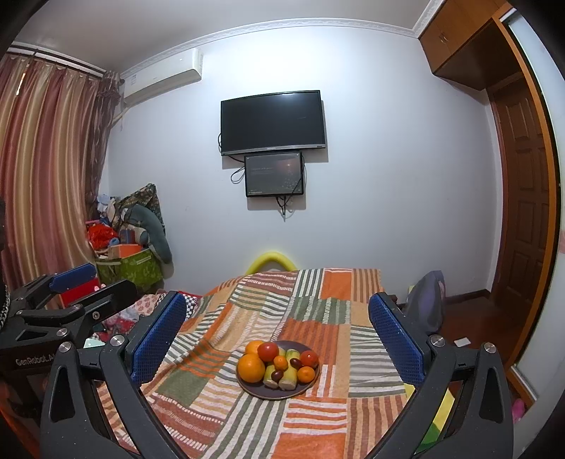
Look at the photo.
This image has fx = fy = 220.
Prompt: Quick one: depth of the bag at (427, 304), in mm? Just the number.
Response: 1185

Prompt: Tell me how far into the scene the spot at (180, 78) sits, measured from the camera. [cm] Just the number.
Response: 137.7

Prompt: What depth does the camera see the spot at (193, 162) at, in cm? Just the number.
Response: 156.1

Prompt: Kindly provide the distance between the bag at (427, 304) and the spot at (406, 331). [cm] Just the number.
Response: 155.7

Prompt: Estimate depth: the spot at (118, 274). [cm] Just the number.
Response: 130.5

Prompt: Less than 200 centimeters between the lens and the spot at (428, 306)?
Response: Yes.

